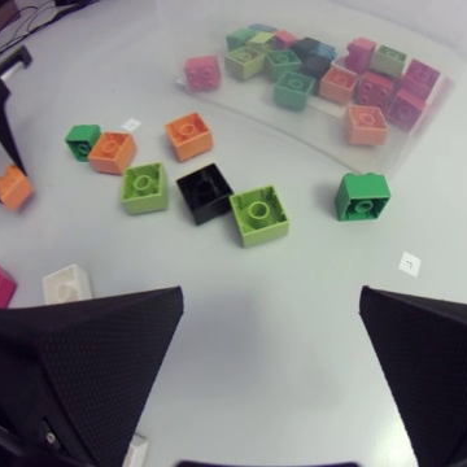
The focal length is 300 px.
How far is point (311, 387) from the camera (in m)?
0.157
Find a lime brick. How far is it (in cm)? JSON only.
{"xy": [258, 214], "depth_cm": 20.2}
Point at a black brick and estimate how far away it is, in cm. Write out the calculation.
Pixel: (205, 190)
Opposite edges: (187, 203), (227, 185)
Size in the image = sqrt((227 - 187)^2 + (203 - 185)^2) = 44 px
Physical size: about 3.1 cm
Distance = focal length * physical size / size in the image = 300 * 3.1 / 44 = 21.1 cm
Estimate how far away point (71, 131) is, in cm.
21.6
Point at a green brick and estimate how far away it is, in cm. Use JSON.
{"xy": [363, 195], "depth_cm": 19.0}
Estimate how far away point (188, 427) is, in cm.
14.1
